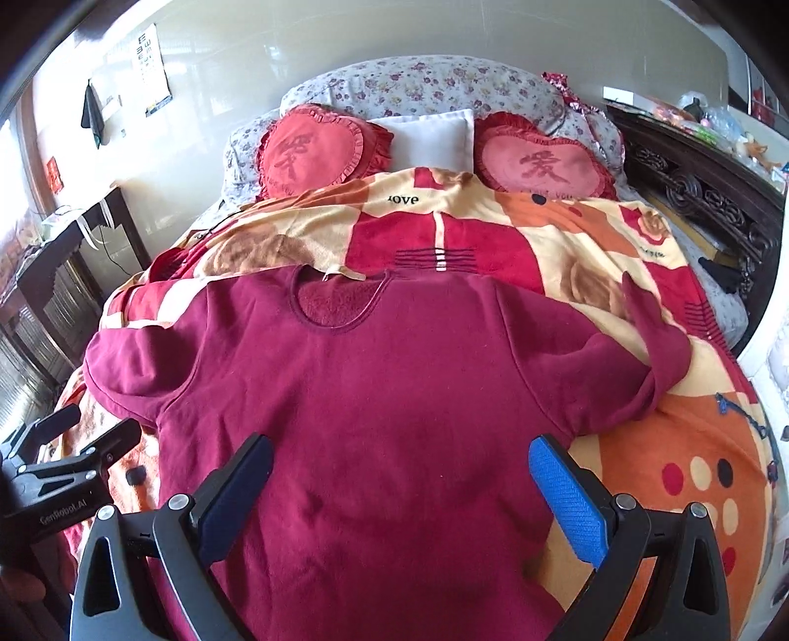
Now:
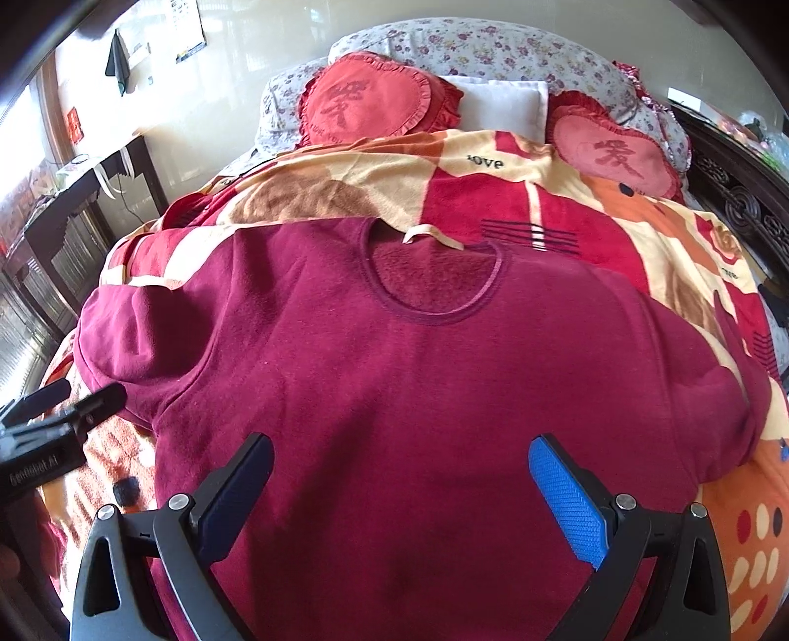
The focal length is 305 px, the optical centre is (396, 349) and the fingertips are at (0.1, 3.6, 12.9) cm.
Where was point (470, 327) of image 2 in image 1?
[358, 333]
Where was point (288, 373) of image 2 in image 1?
[247, 376]
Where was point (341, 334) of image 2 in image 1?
[278, 347]
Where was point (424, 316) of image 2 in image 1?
[328, 329]
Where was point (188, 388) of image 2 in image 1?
[181, 394]
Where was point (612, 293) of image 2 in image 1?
[474, 291]
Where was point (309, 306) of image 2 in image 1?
[259, 331]
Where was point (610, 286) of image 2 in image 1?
[473, 286]
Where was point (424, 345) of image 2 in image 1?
[328, 348]
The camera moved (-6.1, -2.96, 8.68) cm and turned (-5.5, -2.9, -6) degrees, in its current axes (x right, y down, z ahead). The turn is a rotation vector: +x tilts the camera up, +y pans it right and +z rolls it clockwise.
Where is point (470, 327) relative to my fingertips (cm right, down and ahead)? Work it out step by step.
Match in image 1: (358, 333)
Lens distortion: small
Corrected for the turn = (358, 333) rotated by (5.5, 2.9, 6) degrees = (377, 300)
Parallax in x = 377 - 470 = -93 px
Pixels from centre = 377 - 396 = -19 px
Depth = (focal length · move right - pixels from centre · move ahead) / parallax = (305 · (-6.1) - (-19) · 8.68) / (-93) = (-1860.5 - (-164.92)) / (-93) = -1695.58 / (-93) = 18.2 cm
Right of the camera = (x - centre x) · depth / focal length = (470 - 396) · 18.2 / 305 = 4.4 cm
Down from the camera = (y - centre y) · depth / focal length = (327 - 349) · 18.2 / 305 = -1.3 cm
From the fingertips = (right, down, depth) - fingertips = (4.4, -1.3, 18.2) - (0.1, 3.6, 12.9) = (4.3, -4.9, 5.3) cm
Would closing now pinch that exact spot? no
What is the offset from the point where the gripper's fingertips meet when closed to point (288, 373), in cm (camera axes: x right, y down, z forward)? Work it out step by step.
Match in image 1: (247, 376)
Lens distortion: small
Corrected for the turn = (247, 376) rotated by (5.5, 2.9, 6) degrees = (265, 332)
Parallax in y = 332 - 373 = -41 px
Pixels from centre = 332 - 349 = -17 px
Depth = (focal length · move down - pixels from centre · move ahead) / parallax = (305 · (-2.96) - (-17) · 8.68) / (-41) = (-902.8 - (-147.56)) / (-41) = -755.24 / (-41) = 18.4 cm
Right of the camera ≈ -6.9 cm
Down from the camera ≈ 1.5 cm
From the fingertips = (right, down, depth) - fingertips = (-6.9, 1.5, 18.4) - (0.1, 3.6, 12.9) = (-7.0, -2.1, 5.5) cm
Would closing now pinch that exact spot? no
